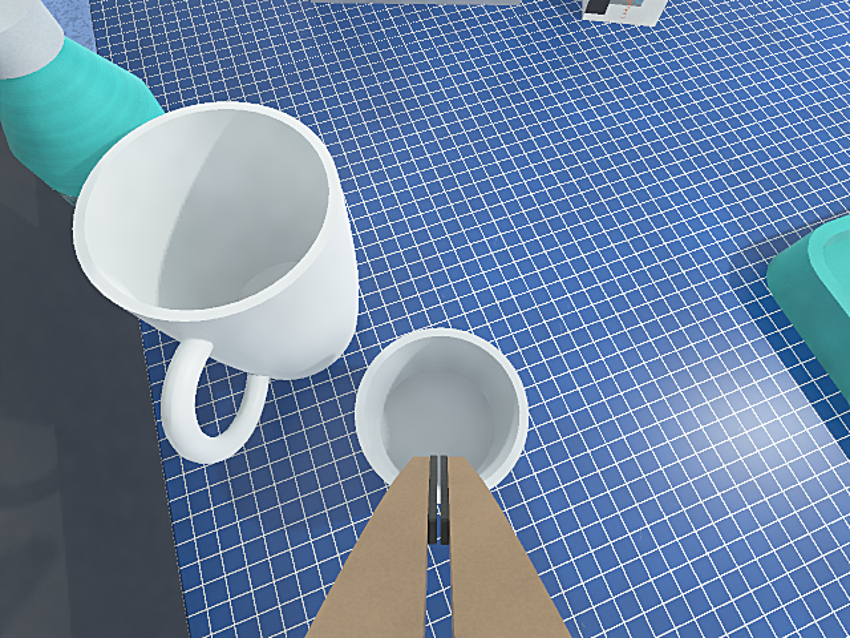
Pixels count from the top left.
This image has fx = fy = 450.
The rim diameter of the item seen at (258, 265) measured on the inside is 8.1cm.
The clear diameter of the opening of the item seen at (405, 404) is 6.4cm.
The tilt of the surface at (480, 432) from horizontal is 0°.
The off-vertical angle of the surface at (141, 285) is 1°.
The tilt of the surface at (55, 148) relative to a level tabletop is 63°.
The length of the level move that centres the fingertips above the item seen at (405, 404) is 2.4cm.
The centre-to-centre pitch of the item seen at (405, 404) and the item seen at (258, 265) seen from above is 10.1cm.
